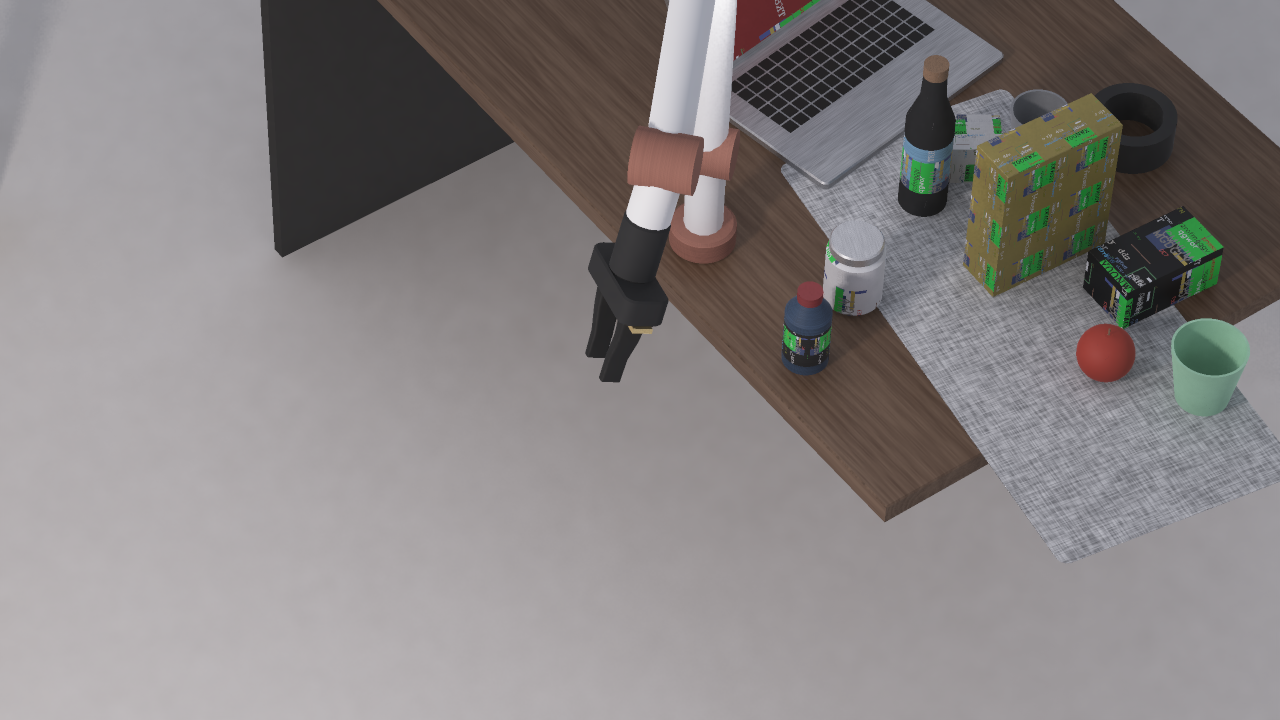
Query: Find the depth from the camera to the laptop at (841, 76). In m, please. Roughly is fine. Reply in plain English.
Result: The laptop at (841, 76) sits about 5.4m away.
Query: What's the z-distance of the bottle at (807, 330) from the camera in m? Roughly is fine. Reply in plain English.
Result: Somewhere near 5.0m.
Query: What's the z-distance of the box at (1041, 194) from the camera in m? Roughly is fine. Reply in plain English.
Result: About 5.1m.
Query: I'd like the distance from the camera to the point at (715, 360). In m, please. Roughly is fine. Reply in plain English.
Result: Close to 6.1m.
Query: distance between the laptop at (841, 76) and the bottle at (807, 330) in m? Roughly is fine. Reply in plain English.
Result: Around 0.5m.
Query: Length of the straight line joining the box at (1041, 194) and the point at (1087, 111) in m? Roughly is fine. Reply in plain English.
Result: About 0.1m, straight-line.
